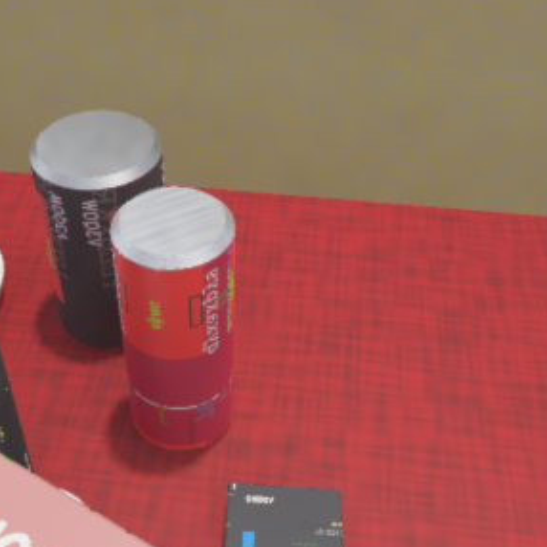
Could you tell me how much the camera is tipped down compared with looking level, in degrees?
About 43 degrees.

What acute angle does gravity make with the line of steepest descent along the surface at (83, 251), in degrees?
About 0 degrees.

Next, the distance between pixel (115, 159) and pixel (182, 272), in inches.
About 3.6 in.

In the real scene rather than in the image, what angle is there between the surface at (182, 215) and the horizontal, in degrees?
About 0 degrees.

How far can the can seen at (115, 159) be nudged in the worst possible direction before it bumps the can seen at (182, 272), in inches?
About 1.0 in.

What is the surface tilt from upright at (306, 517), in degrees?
About 90 degrees.

